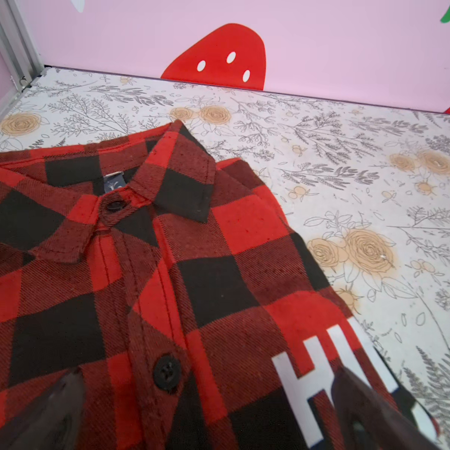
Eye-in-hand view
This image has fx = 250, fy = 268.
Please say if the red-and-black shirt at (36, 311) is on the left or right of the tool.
left

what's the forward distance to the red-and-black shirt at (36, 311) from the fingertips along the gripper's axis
5.2 cm

